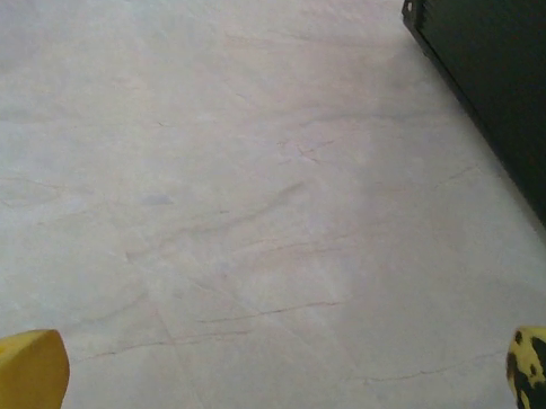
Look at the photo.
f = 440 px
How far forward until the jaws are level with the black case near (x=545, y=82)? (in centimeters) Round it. 13 centimeters.
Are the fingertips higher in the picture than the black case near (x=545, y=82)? No.
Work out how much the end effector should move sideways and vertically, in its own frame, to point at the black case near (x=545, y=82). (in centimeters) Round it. Right: 12 centimeters; up: 3 centimeters.
